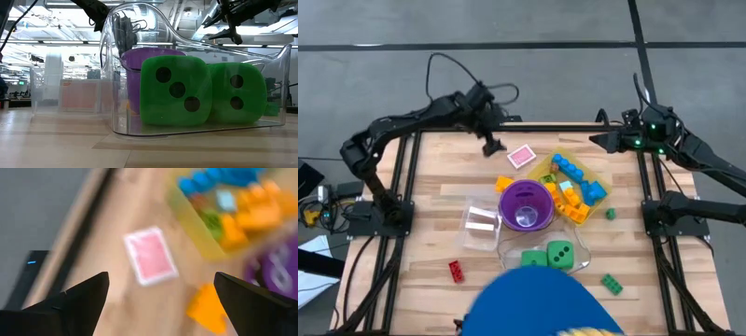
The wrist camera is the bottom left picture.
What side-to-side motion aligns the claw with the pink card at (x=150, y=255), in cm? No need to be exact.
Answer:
left by 1 cm
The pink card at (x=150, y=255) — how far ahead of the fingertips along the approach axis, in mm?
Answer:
roughly 147 mm
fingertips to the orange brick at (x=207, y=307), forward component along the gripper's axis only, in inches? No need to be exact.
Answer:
roughly 4 in
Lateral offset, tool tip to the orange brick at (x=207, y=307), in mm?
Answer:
right by 80 mm
